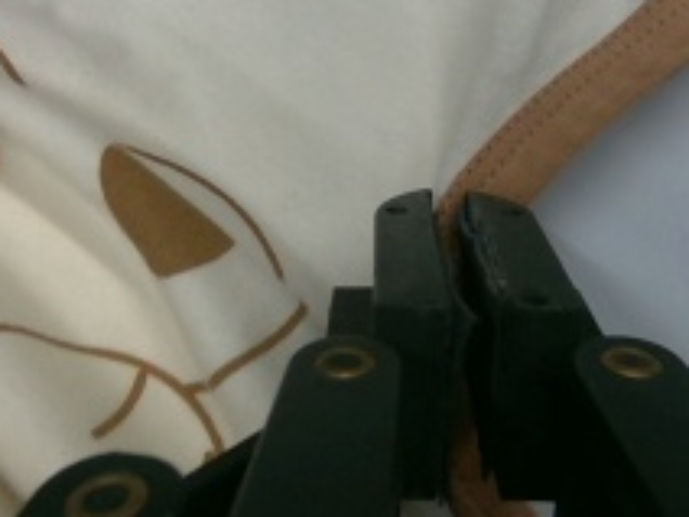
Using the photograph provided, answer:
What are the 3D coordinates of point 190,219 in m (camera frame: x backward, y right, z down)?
(-0.102, -0.022, -0.006)

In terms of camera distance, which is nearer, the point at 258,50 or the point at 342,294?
the point at 342,294

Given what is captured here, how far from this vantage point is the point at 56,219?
10.4cm

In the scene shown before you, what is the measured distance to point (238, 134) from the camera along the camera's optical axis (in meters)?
0.111

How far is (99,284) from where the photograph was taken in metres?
0.102

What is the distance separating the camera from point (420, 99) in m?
0.112

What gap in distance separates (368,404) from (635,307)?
6.9 cm

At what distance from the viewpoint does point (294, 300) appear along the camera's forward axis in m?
0.100

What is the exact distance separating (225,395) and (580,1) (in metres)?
0.081

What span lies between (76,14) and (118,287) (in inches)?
2.15

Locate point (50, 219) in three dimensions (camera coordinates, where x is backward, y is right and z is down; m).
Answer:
(-0.105, -0.042, -0.006)

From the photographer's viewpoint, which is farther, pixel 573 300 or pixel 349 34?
pixel 349 34

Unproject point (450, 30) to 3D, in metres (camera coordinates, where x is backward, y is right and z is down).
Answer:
(-0.114, 0.018, -0.038)

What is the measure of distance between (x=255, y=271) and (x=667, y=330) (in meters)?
0.068

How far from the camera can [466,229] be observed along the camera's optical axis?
9.0 centimetres

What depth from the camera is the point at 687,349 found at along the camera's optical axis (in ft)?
0.371

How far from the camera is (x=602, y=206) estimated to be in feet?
0.393

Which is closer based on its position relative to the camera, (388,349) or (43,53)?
(388,349)

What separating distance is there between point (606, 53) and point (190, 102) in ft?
0.211

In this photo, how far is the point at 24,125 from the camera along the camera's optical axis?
0.360 feet
